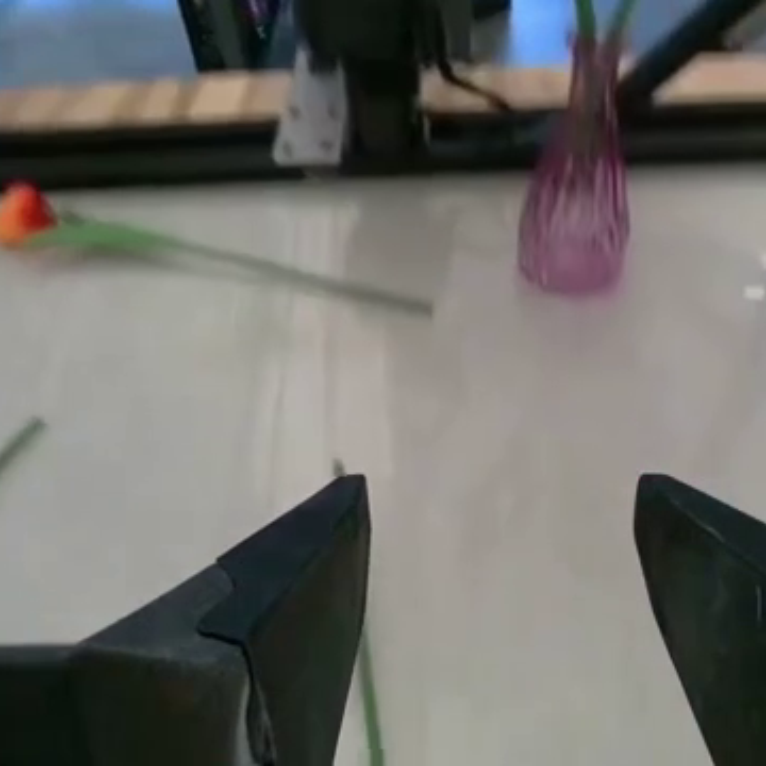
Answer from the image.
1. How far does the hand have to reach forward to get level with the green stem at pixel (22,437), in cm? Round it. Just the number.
24
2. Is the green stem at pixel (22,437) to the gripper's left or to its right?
left
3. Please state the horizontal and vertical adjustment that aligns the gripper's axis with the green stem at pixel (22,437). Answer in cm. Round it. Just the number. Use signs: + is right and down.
(-23, 9)
